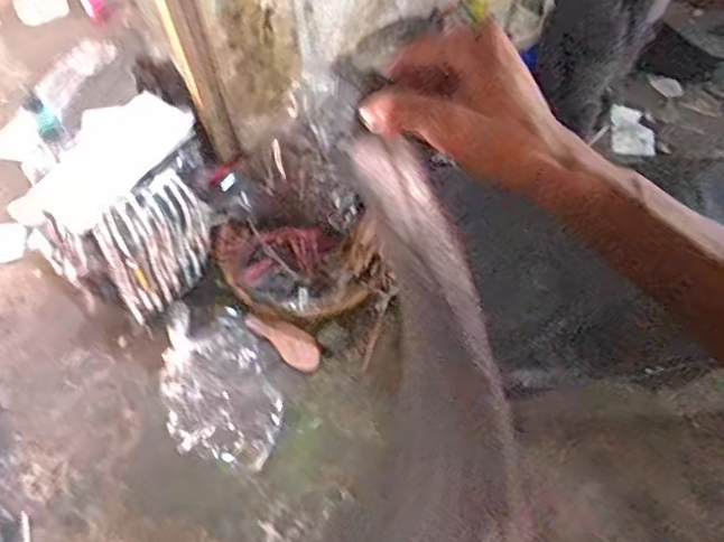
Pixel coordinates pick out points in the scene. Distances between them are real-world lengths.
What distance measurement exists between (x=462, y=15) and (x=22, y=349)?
1.518 metres

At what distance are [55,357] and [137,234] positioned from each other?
415 millimetres

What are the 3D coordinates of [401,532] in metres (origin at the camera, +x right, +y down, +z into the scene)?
(0.089, 0.588, 1.451)

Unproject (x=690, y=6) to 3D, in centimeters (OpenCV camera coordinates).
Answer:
(108.4, -87.4, 212.8)

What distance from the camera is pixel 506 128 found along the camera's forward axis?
14.67 inches

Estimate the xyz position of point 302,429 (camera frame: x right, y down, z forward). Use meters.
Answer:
(-0.143, 0.377, 1.536)

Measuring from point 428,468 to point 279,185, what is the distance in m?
0.798

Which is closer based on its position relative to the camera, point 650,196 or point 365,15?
point 650,196

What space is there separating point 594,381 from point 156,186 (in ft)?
3.734

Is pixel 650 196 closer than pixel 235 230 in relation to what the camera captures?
Yes

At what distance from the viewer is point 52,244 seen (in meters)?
1.743

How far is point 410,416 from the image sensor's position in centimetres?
152.7

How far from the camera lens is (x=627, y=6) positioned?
1.539 meters

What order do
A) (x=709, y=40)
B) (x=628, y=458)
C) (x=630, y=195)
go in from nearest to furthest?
(x=630, y=195), (x=628, y=458), (x=709, y=40)

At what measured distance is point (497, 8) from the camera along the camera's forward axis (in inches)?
71.11

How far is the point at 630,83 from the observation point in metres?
1.968

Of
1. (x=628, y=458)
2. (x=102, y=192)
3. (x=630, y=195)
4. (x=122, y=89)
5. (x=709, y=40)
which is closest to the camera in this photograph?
(x=630, y=195)

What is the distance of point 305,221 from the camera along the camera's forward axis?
1.684 m

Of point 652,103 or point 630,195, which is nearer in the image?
point 630,195

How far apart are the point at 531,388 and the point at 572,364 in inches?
4.16

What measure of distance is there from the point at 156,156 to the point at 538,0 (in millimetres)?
1226

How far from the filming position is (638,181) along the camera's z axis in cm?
38.8

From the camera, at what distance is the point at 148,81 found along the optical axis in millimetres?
1845
